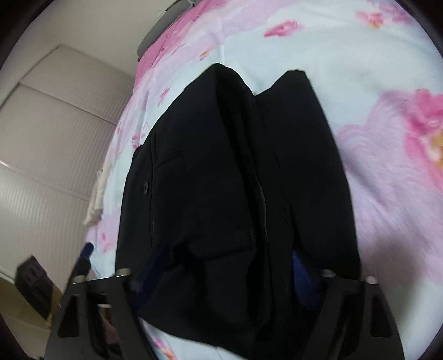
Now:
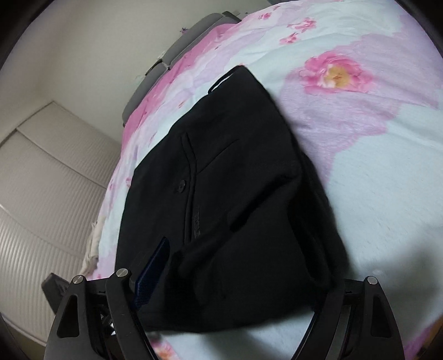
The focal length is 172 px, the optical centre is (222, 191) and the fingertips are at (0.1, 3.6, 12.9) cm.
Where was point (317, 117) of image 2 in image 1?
[404, 207]
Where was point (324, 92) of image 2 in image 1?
[424, 163]
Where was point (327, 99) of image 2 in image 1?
[425, 187]
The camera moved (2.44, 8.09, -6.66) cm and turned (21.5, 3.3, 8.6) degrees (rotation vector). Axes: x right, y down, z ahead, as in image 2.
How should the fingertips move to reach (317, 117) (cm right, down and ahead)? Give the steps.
Match in image 1: (404, 207)
Lens distortion: too large to triangulate
Depth by eye ≈ 12.4 cm
Right of the camera ≈ 8.3 cm
Down from the camera ≈ -6.5 cm
From the fingertips = (right, down, depth) − fingertips = (8.3, -6.5, 12.4) − (0.1, 3.6, 12.9) = (8.2, -10.1, -0.5) cm
Between the fingers? no
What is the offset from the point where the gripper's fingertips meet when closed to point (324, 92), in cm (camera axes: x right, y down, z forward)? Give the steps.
Match in image 1: (424, 163)
Lens distortion: significant, but it mostly cancels in the depth
Without the rotation = (424, 163) rotated by (-21.5, -3.3, -8.6) degrees = (397, 201)
Shift in y = 201 − 92 = 109 px
Pixels from centre = 201 − 191 = 10 px
Depth = (focal length × move down − pixels from centre × move ahead) / shift = (172 × 8.09 − 10 × (-6.66)) / 109 = (1391.48 − (-66.6)) / 109 = 1458.08 / 109 = 13.4 cm
Right of the camera ≈ 10.7 cm
Down from the camera ≈ -10.4 cm
From the fingertips = (right, down, depth) − fingertips = (10.7, -10.4, 13.4) − (0.1, 3.6, 12.9) = (10.6, -14.0, 0.5) cm
Between the fingers? no
